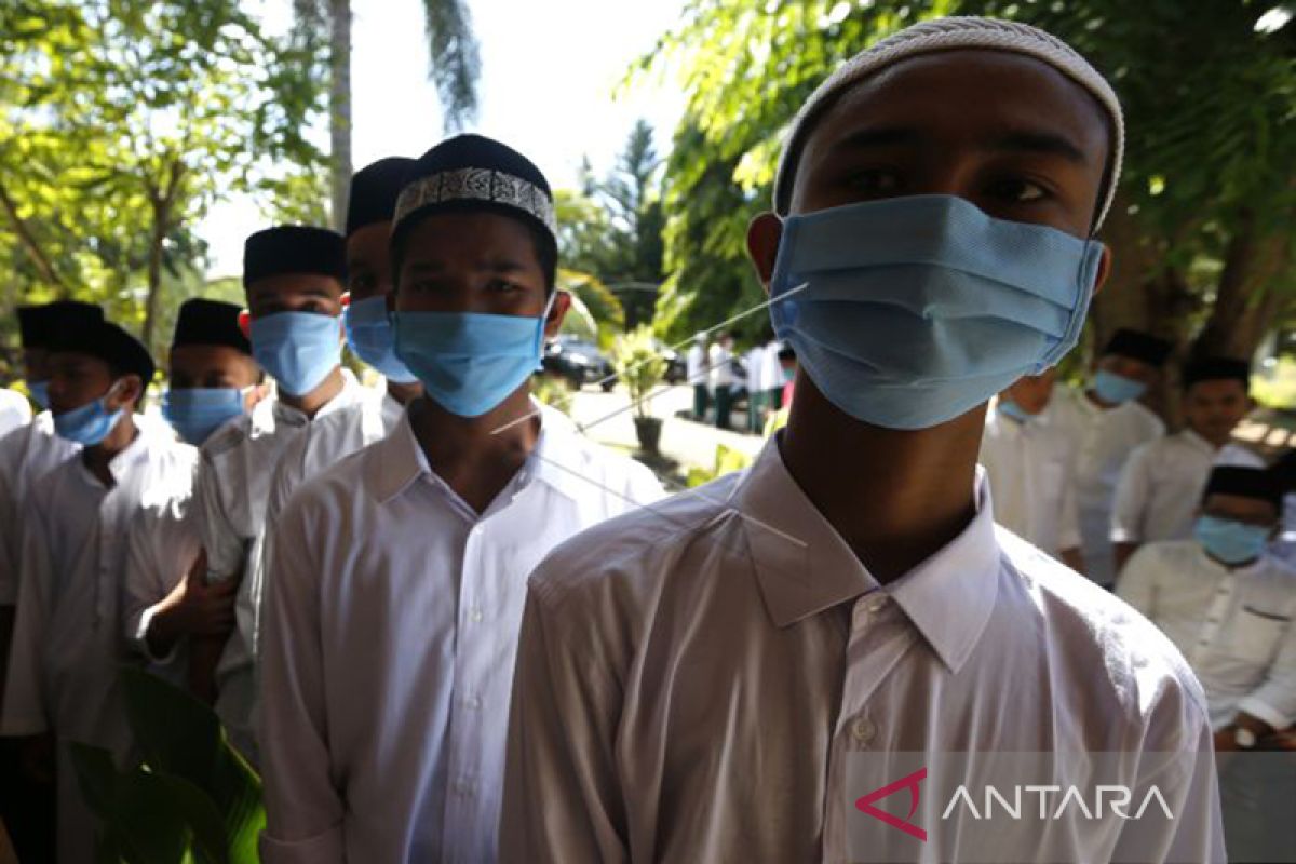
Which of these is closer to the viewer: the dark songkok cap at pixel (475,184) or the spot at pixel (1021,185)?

spot at pixel (1021,185)

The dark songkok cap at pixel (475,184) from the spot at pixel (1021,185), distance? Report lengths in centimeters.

53.7

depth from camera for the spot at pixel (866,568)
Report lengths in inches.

27.9

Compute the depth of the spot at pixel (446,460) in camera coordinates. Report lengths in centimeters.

106.0

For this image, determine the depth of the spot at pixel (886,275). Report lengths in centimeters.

68.3

